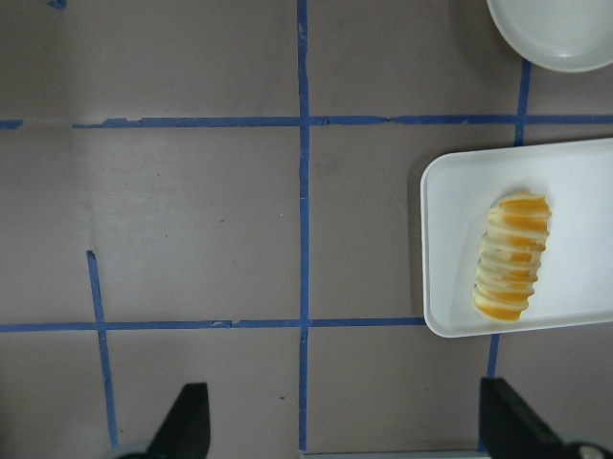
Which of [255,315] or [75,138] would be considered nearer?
[75,138]

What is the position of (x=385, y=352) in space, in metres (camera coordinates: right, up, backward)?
(0.091, -0.158, -0.553)

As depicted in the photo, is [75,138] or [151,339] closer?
[75,138]

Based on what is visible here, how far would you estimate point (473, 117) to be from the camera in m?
0.48

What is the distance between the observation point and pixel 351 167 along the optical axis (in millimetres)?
495

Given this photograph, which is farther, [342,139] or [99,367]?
[99,367]

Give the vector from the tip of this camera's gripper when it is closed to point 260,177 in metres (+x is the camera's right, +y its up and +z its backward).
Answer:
(-0.069, 0.115, -0.335)

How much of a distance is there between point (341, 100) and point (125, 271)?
1.034 ft

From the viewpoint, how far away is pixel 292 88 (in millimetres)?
472

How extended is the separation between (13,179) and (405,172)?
17.12 inches

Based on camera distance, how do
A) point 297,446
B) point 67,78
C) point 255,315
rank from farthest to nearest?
point 297,446, point 255,315, point 67,78

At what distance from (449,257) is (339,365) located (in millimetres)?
192

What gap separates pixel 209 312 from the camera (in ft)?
1.75

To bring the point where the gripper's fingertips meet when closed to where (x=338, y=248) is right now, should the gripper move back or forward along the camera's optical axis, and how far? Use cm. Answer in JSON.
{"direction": "forward", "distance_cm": 35.8}

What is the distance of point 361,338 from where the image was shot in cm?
54.8

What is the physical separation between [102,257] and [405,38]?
415 mm

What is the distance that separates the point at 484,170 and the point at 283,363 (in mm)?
333

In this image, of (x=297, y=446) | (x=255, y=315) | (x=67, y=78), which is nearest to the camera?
(x=67, y=78)

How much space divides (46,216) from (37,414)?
0.874 feet

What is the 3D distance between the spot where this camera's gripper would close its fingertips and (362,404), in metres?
0.45

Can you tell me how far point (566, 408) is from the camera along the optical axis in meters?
0.58

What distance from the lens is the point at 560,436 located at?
593 millimetres

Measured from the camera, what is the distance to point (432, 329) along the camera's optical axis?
0.53 metres

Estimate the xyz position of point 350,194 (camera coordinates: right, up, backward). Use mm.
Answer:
(43, 36, -502)

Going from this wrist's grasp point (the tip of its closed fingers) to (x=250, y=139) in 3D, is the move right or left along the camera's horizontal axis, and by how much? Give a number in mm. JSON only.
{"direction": "left", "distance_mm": 78}

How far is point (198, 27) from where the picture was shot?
0.45m

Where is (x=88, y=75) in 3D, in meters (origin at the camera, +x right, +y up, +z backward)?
(-0.234, 0.159, -0.461)
